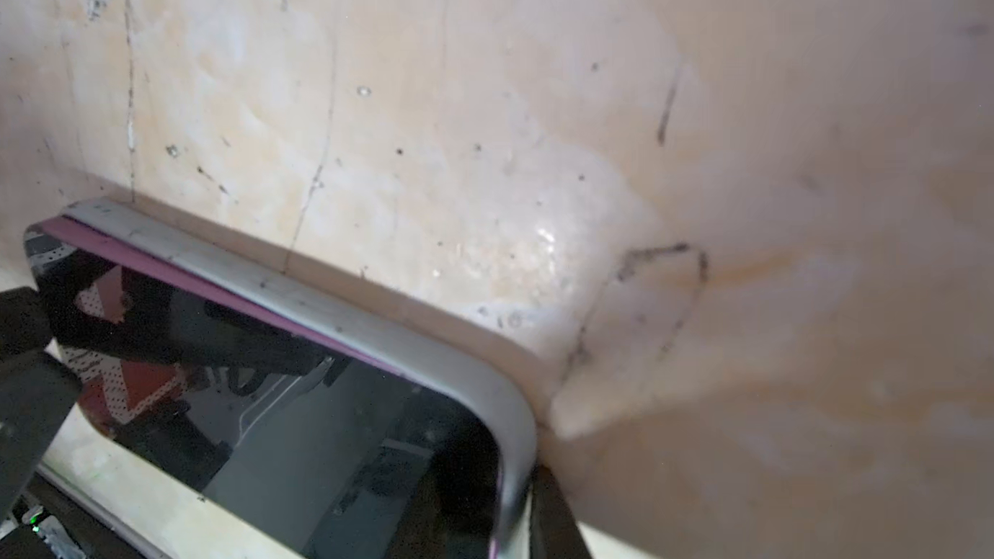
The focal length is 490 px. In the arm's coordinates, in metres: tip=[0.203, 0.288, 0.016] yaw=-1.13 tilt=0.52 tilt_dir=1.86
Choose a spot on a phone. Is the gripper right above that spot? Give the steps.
Phone: pixel (279, 396)
Going straight down, the gripper lands at: (473, 502)
Gap right in the picture ≈ -0.045 m
Gap up in the picture ≈ 0.009 m
Picture right, in the arm's axes = (cos(yaw), sin(yaw)) = (cos(-1.13), sin(-1.13)) = (0.427, -0.904)
Picture up, in the arm's axes = (-sin(yaw), cos(yaw)) = (0.904, 0.427)
Move = gap right * picture right + gap up * picture up = -0.045 * (0.427, -0.904) + 0.009 * (0.904, 0.427) = (-0.011, 0.045) m
New position = tip + move = (0.203, 0.288) + (-0.011, 0.045) = (0.192, 0.333) m
Length of the move = sqrt((-0.011)^2 + 0.045^2) = 0.046 m
Lined up (within 0.02 m)? 0.046 >= 0.02, so no
